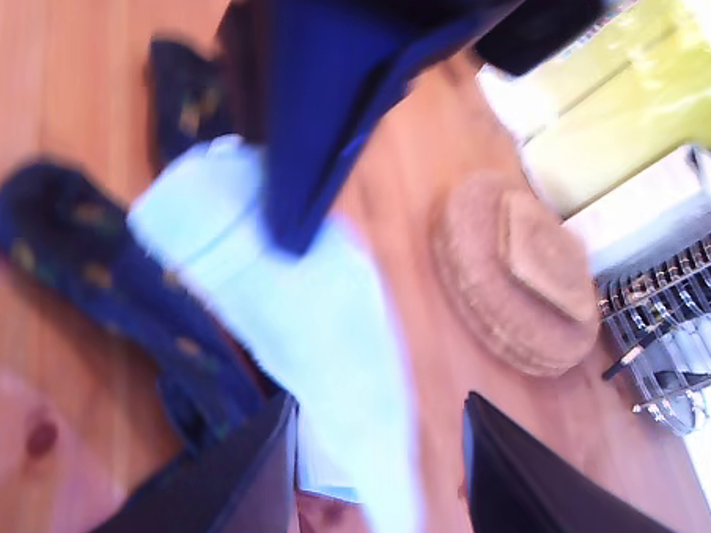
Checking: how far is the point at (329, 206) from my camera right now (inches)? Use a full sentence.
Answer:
The camera sees the point at (329, 206) at a depth of 7.4 in.
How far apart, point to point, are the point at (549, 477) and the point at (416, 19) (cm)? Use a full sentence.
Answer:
The vector from the point at (549, 477) to the point at (416, 19) has a length of 12.7 cm.
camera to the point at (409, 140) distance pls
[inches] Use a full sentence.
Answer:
Looking through the camera, the point at (409, 140) is about 24.9 in away.
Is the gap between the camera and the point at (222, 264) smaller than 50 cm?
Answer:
Yes.
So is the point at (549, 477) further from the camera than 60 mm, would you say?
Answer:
Yes.
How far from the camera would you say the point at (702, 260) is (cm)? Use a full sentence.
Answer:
The distance between the lens and the point at (702, 260) is 61.6 cm.
